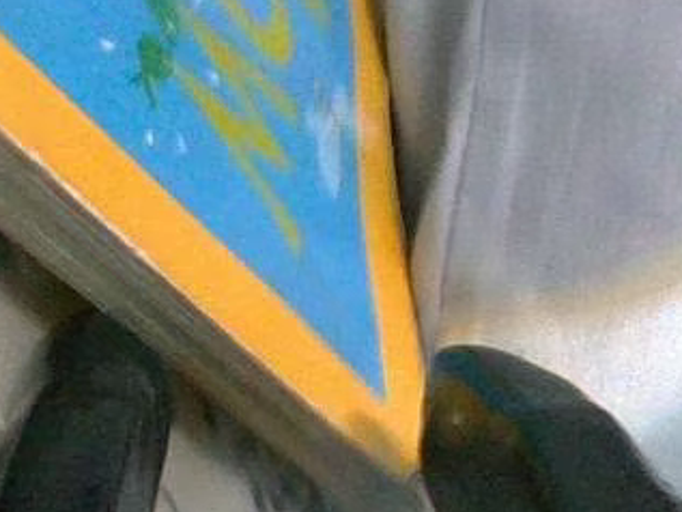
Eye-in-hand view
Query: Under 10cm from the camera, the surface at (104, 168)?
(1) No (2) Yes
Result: 2
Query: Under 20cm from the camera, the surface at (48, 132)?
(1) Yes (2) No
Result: 1
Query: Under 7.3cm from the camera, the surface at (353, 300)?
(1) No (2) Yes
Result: 1
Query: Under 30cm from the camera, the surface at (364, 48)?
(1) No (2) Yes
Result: 2
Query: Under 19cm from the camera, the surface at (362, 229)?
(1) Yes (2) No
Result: 1
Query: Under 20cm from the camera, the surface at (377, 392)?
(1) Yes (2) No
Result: 1
